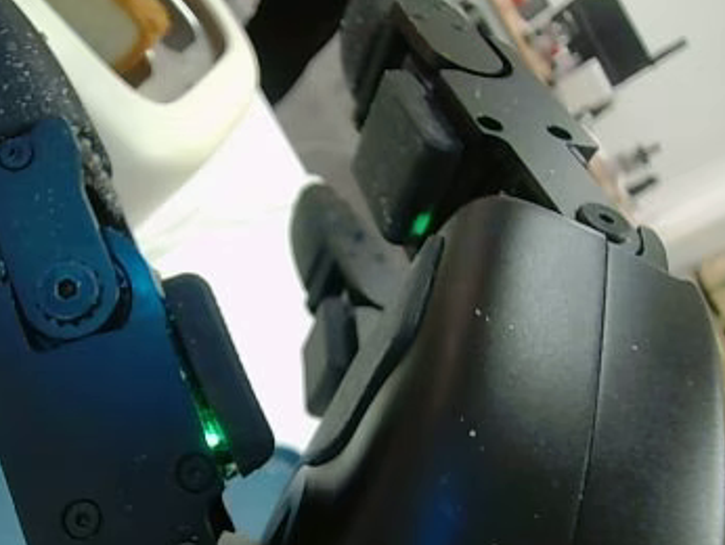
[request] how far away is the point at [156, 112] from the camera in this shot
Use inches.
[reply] The point at [156, 112] sits about 6.7 in away.
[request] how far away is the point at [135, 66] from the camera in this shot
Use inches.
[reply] The point at [135, 66] sits about 7.0 in away.
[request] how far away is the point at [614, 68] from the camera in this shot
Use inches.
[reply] The point at [614, 68] sits about 132.4 in away.
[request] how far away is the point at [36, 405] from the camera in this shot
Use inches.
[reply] The point at [36, 405] sits about 2.5 in away.
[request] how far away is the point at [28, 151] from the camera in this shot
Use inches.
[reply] The point at [28, 151] sits about 2.7 in away.
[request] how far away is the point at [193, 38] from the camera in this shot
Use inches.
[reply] The point at [193, 38] sits about 8.8 in away.
